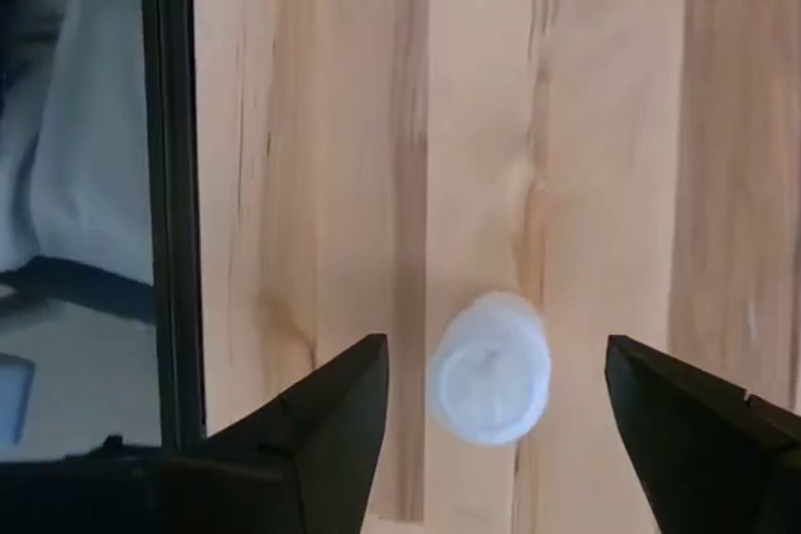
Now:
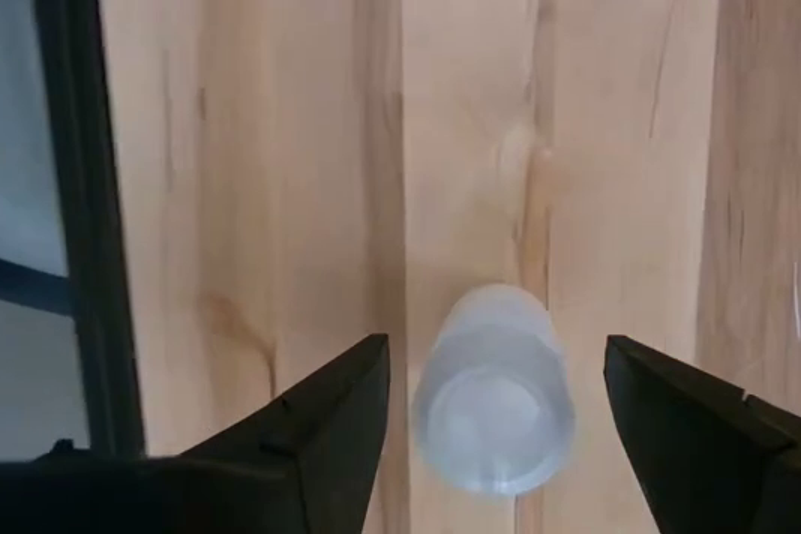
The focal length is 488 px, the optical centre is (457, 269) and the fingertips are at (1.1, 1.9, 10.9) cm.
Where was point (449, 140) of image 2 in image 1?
[464, 172]
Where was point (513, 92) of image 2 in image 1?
[516, 135]
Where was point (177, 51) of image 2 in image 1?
[251, 102]
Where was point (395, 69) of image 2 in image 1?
[422, 115]
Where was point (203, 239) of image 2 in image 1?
[263, 252]
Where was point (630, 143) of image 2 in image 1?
[611, 179]
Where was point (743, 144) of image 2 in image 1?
[704, 182]
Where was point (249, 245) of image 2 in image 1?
[300, 257]
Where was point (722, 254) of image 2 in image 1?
[688, 272]
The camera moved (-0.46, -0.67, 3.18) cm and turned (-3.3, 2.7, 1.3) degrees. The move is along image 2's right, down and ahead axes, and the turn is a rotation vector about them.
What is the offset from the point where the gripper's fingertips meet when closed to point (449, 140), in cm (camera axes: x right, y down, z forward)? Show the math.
Match in image 1: (464, 172)
Lens distortion: small
Without the rotation = (464, 172) rotated by (3.3, -2.7, -1.3) degrees = (438, 142)
Parallax in x = 438 - 449 = -11 px
Pixels from centre = 438 - 457 = -19 px
Depth = (focal length * move right - pixels from centre * move ahead) / parallax = (488 * (-0.46) - (-19) * 3.18) / (-11) = (-224.48 - (-60.42)) / (-11) = -164.06 / (-11) = 14.9 cm
Right of the camera = (x - centre x) * depth / focal length = (449 - 457) * 14.9 / 488 = -0.2 cm
Down from the camera = (y - centre y) * depth / focal length = (140 - 269) * 14.9 / 488 = -3.9 cm
Offset = (right, down, depth) - fingertips = (-0.2, -3.9, 14.9) - (1.1, 1.9, 10.9) = (-1.3, -5.8, 4.0) cm
Would closing now pinch that exact spot? no
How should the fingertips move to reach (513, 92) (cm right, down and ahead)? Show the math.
Match in image 1: (516, 135)
Lens distortion: small
Without the rotation = (516, 135) rotated by (3.3, -2.7, -1.3) degrees = (490, 104)
Parallax in x = 490 - 513 = -23 px
Pixels from centre = 490 - 457 = 33 px
Depth = (focal length * move right - pixels from centre * move ahead) / parallax = (488 * (-0.46) - 33 * 3.18) / (-23) = (-224.48 - 104.94) / (-23) = -329.42 / (-23) = 14.3 cm
Right of the camera = (x - centre x) * depth / focal length = (513 - 457) * 14.3 / 488 = 1.6 cm
Down from the camera = (y - centre y) * depth / focal length = (92 - 269) * 14.3 / 488 = -5.2 cm
Offset = (right, down, depth) - fingertips = (1.6, -5.2, 14.3) - (1.1, 1.9, 10.9) = (0.5, -7.1, 3.4) cm
Would closing now pinch that exact spot? no
